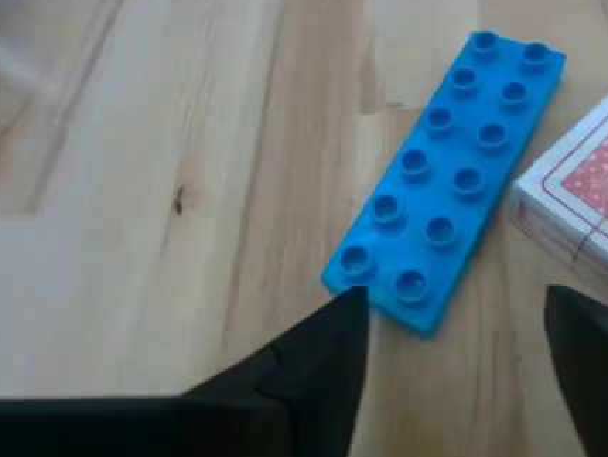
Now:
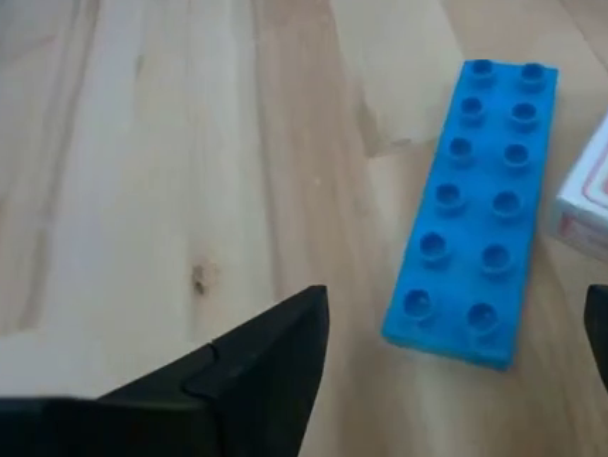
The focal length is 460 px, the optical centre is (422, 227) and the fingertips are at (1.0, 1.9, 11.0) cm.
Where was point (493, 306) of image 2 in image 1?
[424, 276]
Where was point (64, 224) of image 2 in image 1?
[79, 127]
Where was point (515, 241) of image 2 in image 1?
[465, 218]
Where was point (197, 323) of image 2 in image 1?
[169, 237]
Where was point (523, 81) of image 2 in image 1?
[524, 60]
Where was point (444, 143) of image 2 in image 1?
[427, 111]
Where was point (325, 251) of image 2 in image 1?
[297, 194]
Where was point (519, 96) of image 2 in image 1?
[515, 75]
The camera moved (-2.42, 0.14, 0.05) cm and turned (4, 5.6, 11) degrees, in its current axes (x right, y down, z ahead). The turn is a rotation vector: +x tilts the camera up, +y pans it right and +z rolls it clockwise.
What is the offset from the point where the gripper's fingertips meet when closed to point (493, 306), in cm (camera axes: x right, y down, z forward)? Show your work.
Same point in image 1: (424, 276)
Lens distortion: small
Corrected for the turn = (424, 276) rotated by (-4, -5.6, -11) degrees = (392, 312)
Parallax in x = 392 − 493 = -101 px
Pixels from centre = 392 − 422 = -30 px
Depth = (focal length × move right − pixels from centre × move ahead) ÷ parallax = (460 × (-2.42) − (-30) × 0.05) ÷ (-101) = (-1113.2 − (-1.5)) ÷ (-101) = -1111.7 ÷ (-101) = 11.0 cm
Right of the camera = (x − centre x) × depth ÷ focal length = (493 − 422) × 11.0 ÷ 460 = 1.7 cm
Down from the camera = (y − centre y) × depth ÷ focal length = (306 − 227) × 11.0 ÷ 460 = 1.9 cm
Offset = (right, down, depth) − fingertips = (1.7, 1.9, 11.0) − (1.0, 1.9, 11.0) = (0.7, 0.0, 0.0) cm
If I closed now, would that point be between the fingertips? yes
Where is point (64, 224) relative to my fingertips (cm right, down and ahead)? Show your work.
Same point in image 1: (79, 127)
Lens distortion: small
Corrected for the turn = (79, 127) rotated by (-4, -5.6, -11) degrees = (-4, 230)
Parallax in x = -4 − 64 = -68 px
Pixels from centre = -4 − 422 = -426 px
Depth = (focal length × move right − pixels from centre × move ahead) ÷ parallax = (460 × (-2.42) − (-426) × 0.05) ÷ (-68) = (-1113.2 − (-21.3)) ÷ (-68) = -1091.9 ÷ (-68) = 16.1 cm
Right of the camera ≈ -12.8 cm
Down from the camera ≈ -0.1 cm
Offset = (right, down, depth) − fingertips = (-12.8, -0.1, 16.1) − (1.0, 1.9, 11.0) = (-13.8, -2.0, 5.1) cm
If I closed now, would that point be between the fingertips? no
